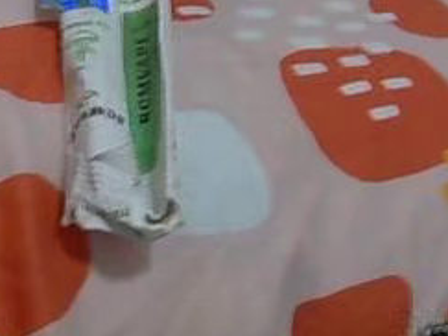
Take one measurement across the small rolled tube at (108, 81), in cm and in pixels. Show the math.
True size ~ 3.4 cm
Edge pixels: (65, 86), (168, 75)
Size in pixels = sqrt((168 - 65)**2 + (86 - 75)**2) = 104 px
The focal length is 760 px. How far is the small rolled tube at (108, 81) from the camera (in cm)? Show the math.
Distance = focal length * true size / size in pixels = 760 * 3.4 / 104 = 24.8 cm
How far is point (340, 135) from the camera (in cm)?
29.4
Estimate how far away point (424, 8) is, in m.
0.38
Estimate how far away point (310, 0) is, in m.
0.34
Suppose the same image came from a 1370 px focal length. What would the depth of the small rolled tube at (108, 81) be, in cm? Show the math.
Distance = focal length * true size / size in pixels = 1370 * 3.4 / 104 = 44.8 cm
